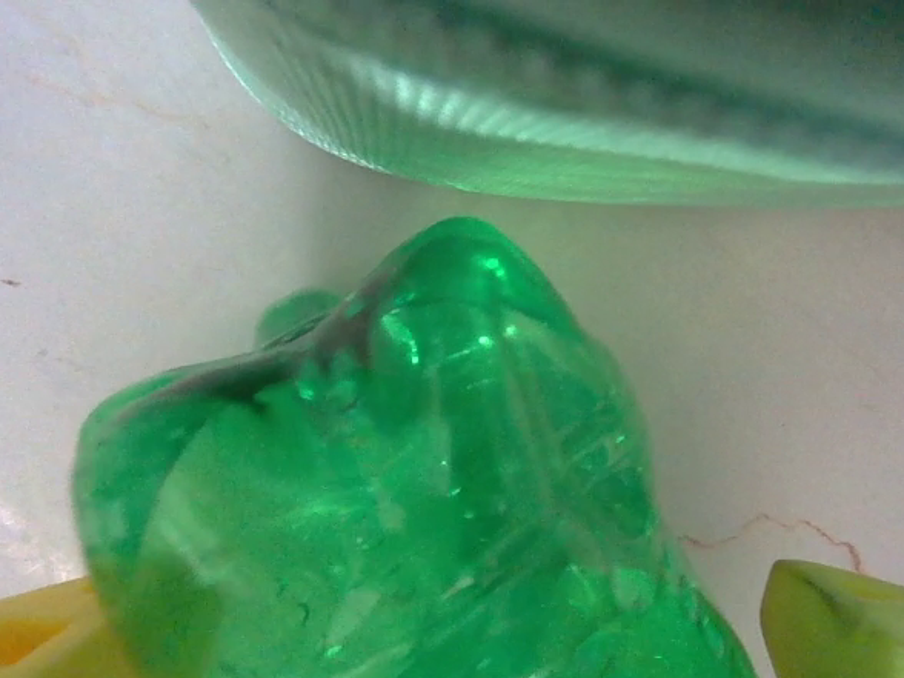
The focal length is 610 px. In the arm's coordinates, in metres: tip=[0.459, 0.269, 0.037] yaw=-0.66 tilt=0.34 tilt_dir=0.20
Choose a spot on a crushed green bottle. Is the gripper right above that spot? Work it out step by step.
Crushed green bottle: pixel (425, 508)
Spot straight below the gripper: (491, 585)
Error right in the picture ≈ -0.013 m
Error up in the picture ≈ 0.024 m
Picture right, in the arm's axes = (cos(yaw), sin(yaw)) = (cos(-0.66), sin(-0.66)) = (0.790, -0.613)
Picture up, in the arm's axes = (-sin(yaw), cos(yaw)) = (0.613, 0.790)
Move = error right * picture right + error up * picture up = -0.013 * (0.790, -0.613) + 0.024 * (0.613, 0.790) = (0.004, 0.027) m
Target = tip + move = (0.459, 0.269) + (0.004, 0.027) = (0.463, 0.296) m
Distance to move = sqrt(0.004^2 + 0.027^2) = 0.027 m
Lined up (within 0.02 m)? 0.027 >= 0.02, so no
